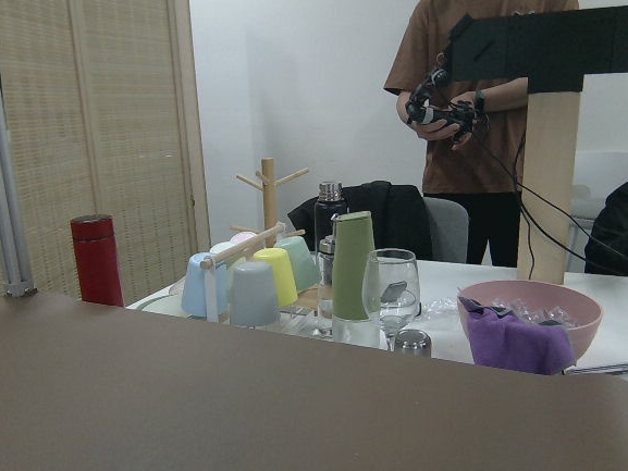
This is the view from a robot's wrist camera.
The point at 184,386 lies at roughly 21.1 inches from the camera.
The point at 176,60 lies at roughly 73.5 inches from the camera.
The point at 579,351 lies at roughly 26.2 inches from the camera.
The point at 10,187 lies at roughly 31.3 inches from the camera.
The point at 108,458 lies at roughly 16.9 inches from the camera.
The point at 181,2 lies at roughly 78.2 inches from the camera.
